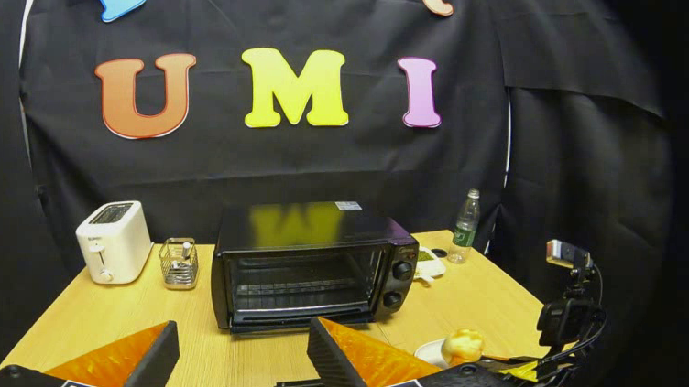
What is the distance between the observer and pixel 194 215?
2.606 ft

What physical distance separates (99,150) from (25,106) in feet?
1.01

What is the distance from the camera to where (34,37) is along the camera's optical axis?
35.4 centimetres

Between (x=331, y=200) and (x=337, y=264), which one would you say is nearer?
(x=337, y=264)

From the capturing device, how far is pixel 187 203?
0.78 metres

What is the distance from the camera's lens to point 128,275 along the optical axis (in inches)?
18.85

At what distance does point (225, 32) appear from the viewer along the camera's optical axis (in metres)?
0.71

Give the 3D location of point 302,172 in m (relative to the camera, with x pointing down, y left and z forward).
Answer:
(-0.075, 0.130, 0.914)

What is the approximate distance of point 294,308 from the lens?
0.47 meters

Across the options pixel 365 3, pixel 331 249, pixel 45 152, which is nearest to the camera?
pixel 331 249

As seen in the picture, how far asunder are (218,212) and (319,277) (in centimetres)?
44.2

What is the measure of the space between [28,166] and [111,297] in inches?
20.41

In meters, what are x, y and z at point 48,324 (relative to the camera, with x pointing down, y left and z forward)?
(0.289, 0.516, 0.271)

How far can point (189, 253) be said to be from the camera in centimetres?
53.5

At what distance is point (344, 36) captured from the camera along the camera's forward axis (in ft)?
2.75

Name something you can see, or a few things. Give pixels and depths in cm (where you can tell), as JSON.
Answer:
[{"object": "black electric oven", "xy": [306, 267], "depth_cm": 60.2}, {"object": "white toaster", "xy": [114, 240], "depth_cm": 44.1}, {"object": "wire basket", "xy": [180, 263]}, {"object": "bun", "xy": [464, 343]}]

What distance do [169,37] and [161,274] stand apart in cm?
77.9

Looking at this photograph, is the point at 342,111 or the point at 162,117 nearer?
the point at 162,117
